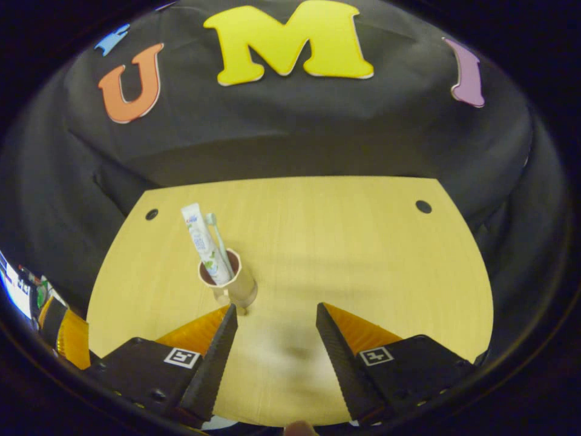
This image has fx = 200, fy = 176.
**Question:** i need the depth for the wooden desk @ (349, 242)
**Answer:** 17.4 inches

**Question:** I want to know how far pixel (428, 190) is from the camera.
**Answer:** 21.3 inches

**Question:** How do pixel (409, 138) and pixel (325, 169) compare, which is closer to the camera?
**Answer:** pixel (409, 138)

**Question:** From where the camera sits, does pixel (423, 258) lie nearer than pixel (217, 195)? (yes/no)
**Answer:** yes

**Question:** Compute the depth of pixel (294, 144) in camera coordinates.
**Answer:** 18.6 inches

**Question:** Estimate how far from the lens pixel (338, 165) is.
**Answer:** 20.9 inches

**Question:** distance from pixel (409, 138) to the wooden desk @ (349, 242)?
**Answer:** 14.2 inches

